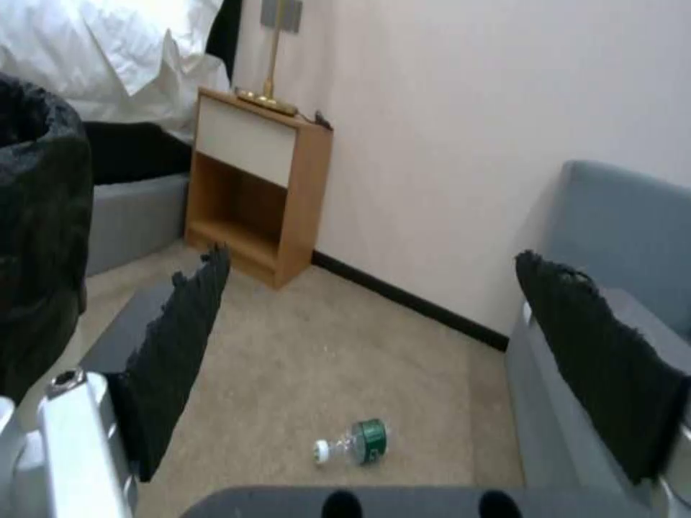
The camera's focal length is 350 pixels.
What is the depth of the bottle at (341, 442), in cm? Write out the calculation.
Physical size ~ 15.3 cm
Edges: (314, 442), (387, 442)
Size in the image = 387 - 314 = 73 px
Depth = focal length * physical size / size in the image = 350 * 15.3 / 73 = 73.4 cm
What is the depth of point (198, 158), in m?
1.251
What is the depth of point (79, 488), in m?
0.054
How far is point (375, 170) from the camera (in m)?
1.397
